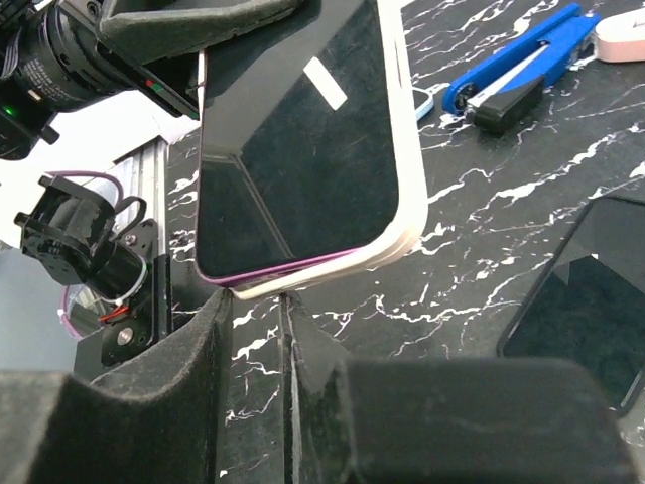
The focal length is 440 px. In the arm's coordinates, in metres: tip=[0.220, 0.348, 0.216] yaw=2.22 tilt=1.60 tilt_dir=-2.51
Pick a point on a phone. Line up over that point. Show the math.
Phone: pixel (600, 315)
Spot straight below the gripper: (255, 298)
Offset right in the image ≈ 0.142 m
Offset up in the image ≈ 0.059 m, ignoring height (the point only appears below the landing spot because of the viewpoint)
Image right, in the arm's axes = (cos(yaw), sin(yaw)) = (cos(2.22), sin(2.22)) = (-0.605, 0.797)
Image up, in the arm's axes = (-sin(yaw), cos(yaw)) = (-0.797, -0.605)
Move = offset right × image right + offset up × image up = 0.142 × (-0.605, 0.797) + 0.059 × (-0.797, -0.605) = (-0.133, 0.077) m
Target = tip + move = (0.220, 0.348) + (-0.133, 0.077) = (0.087, 0.425) m
Length of the move = √((-0.133)² + 0.077²) = 0.154 m
Lined up before moving (within 0.02 m)? 0.154 ≥ 0.02, so no
